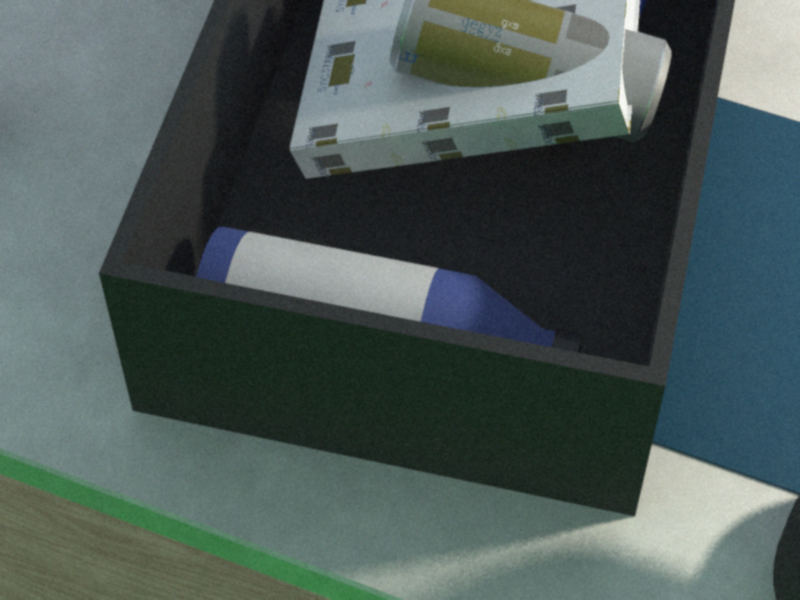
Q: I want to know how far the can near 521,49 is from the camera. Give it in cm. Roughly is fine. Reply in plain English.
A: I'd say 84 centimeters.
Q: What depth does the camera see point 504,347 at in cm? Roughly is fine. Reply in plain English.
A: Point 504,347 sits about 76 centimeters away.
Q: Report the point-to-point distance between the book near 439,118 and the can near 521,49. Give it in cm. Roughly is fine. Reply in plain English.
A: About 5 centimeters apart.
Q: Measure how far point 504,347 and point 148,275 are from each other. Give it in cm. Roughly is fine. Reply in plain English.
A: That's roughly 17 centimeters.
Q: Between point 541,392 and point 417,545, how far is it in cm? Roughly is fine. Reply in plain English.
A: I get 11 centimeters.
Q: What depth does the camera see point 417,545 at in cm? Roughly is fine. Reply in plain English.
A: 84 centimeters from the camera.
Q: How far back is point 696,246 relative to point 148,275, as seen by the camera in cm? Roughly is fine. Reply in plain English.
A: Depth difference is 16 centimeters.
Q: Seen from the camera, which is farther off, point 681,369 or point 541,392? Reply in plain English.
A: That would be point 681,369.
